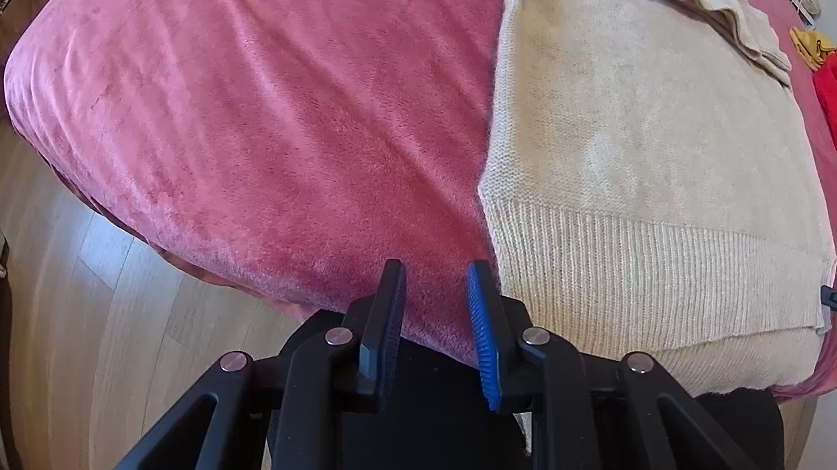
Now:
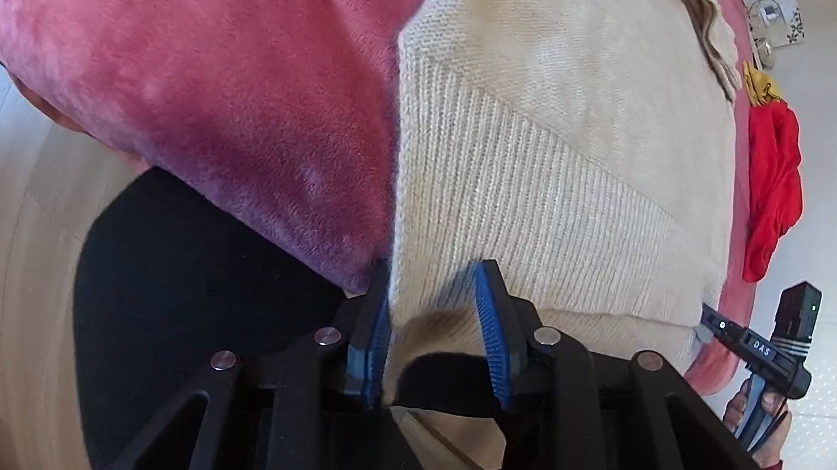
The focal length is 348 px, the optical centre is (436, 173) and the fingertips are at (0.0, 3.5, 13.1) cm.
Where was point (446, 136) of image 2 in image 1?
[529, 249]
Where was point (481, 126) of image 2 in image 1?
[554, 234]
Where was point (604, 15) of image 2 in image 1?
[635, 89]
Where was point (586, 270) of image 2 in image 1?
[675, 312]
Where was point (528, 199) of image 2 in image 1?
[605, 273]
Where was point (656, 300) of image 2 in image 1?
[755, 315]
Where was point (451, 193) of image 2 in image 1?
[543, 288]
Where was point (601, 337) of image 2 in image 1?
[709, 364]
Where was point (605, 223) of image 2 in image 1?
[683, 269]
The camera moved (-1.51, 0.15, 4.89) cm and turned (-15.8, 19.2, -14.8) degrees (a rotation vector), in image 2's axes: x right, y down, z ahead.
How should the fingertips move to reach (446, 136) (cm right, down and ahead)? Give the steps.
Same point in image 1: (529, 249)
Lens distortion: too large to triangulate
Depth by eye ≈ 11.3 cm
Right of the camera = (x - centre x) · depth / focal length = (446 - 436) · 11.3 / 348 = 0.3 cm
Down from the camera = (y - centre y) · depth / focal length = (136 - 173) · 11.3 / 348 = -1.2 cm
Offset = (right, down, depth) - fingertips = (0.3, -1.2, 11.3) - (0.0, 3.5, 13.1) = (0.3, -4.7, -1.8) cm
Between the fingers? no
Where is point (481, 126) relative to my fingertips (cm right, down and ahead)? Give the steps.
Same point in image 1: (554, 234)
Lens distortion: too large to triangulate
Depth by eye ≈ 11.8 cm
Right of the camera = (x - centre x) · depth / focal length = (481 - 436) · 11.8 / 348 = 1.5 cm
Down from the camera = (y - centre y) · depth / focal length = (126 - 173) · 11.8 / 348 = -1.6 cm
Offset = (right, down, depth) - fingertips = (1.5, -1.6, 11.8) - (0.0, 3.5, 13.1) = (1.5, -5.1, -1.3) cm
Between the fingers? no
